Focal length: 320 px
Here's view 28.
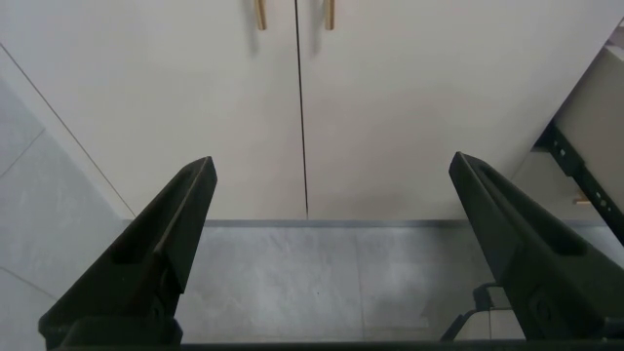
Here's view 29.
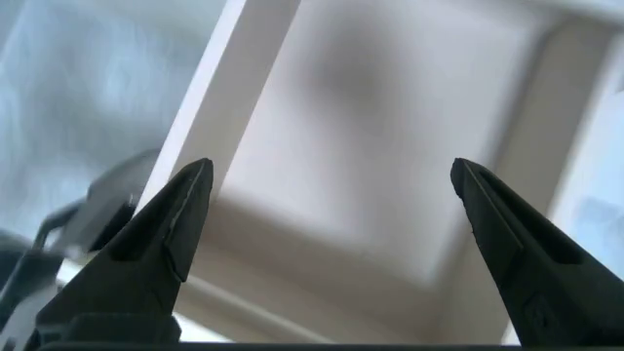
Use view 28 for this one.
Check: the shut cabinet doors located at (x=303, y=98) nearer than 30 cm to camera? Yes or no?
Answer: no
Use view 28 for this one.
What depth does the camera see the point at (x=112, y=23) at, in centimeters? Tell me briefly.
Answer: The point at (x=112, y=23) is at a depth of 37.5 cm.
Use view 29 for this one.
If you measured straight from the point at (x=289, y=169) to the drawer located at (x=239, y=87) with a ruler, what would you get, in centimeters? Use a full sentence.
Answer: Measured in 3D, the distance from the point at (x=289, y=169) to the drawer located at (x=239, y=87) is 12.3 cm.
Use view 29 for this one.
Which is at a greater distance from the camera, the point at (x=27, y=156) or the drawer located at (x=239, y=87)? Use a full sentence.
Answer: In terms of distance to the camera, between the point at (x=27, y=156) and the drawer located at (x=239, y=87) the larger belongs to the point at (x=27, y=156).
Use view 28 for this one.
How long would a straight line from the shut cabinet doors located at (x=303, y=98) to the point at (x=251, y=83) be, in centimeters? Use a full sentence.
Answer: The 3D distance between the shut cabinet doors located at (x=303, y=98) and the point at (x=251, y=83) comes to 7.3 cm.
